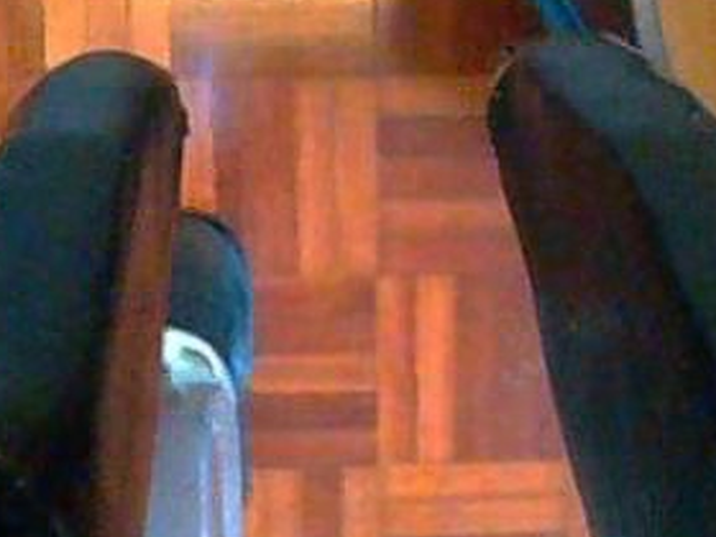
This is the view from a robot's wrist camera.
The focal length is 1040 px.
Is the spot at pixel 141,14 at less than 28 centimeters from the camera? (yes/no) no
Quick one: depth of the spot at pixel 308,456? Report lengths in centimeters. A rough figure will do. 70 centimeters
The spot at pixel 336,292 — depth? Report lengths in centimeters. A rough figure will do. 68 centimeters
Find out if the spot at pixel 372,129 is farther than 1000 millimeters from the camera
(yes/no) no
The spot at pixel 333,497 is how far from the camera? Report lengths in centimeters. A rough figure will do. 71 centimeters
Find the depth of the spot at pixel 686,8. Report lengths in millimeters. 528 millimeters
